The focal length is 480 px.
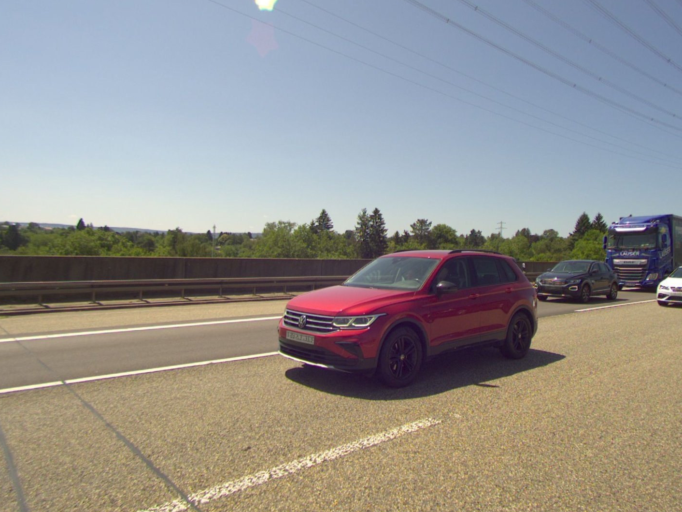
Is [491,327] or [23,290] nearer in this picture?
[491,327]

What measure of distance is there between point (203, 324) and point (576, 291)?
13.0m

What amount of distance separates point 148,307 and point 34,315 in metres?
2.83

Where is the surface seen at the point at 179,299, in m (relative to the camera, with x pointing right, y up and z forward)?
(-5.17, -1.34, 15.42)

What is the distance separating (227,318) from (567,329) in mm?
7771

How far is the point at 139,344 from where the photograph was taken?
8.08m

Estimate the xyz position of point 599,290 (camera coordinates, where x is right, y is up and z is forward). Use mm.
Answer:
(9488, -1218, 17548)

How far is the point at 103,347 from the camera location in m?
7.83

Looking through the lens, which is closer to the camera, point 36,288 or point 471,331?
point 471,331

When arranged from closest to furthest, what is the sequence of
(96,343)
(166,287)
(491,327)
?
(491,327) → (96,343) → (166,287)

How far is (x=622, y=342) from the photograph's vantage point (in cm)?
883

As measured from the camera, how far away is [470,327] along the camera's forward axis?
6.49m

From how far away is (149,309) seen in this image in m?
13.7

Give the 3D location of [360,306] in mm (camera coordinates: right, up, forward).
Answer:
(228, -565, 5552)

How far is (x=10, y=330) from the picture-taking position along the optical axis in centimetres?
959

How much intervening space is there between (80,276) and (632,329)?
15.0 metres

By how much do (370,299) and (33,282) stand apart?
12330mm

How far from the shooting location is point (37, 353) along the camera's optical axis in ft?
24.1

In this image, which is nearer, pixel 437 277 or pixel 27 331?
pixel 437 277

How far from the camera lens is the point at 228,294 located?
56.2ft

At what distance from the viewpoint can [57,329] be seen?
9.84 meters

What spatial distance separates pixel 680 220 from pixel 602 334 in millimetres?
19907

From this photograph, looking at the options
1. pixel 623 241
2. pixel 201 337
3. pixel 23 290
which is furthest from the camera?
pixel 623 241
